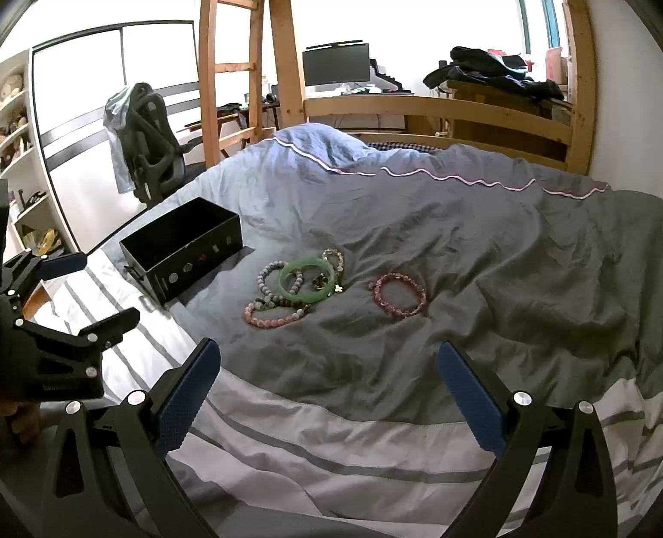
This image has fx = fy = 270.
Compare the monitor with the point at (388, 471): which one is closer to the camera?
Answer:
point at (388, 471)
how about the office chair, is it farther than 2300 mm from the camera
Return a boolean.
Answer:
False
